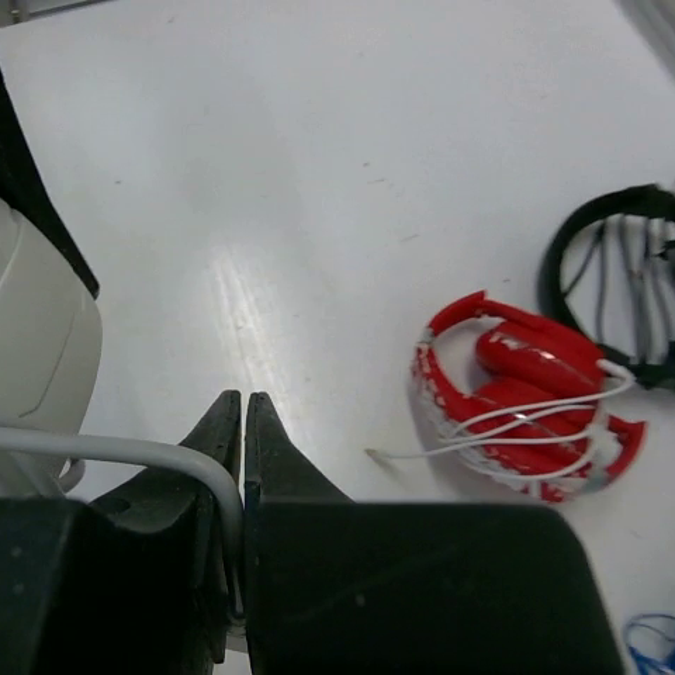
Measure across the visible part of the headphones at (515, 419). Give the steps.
Actual size ≈ 11.5 cm
Edge pixels: (491, 477), (556, 323)
Apparent size = √((556 - 491)² + (477 - 323)²) = 167 px
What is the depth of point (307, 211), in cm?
49.3
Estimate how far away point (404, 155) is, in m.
0.513
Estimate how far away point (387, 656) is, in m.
0.028
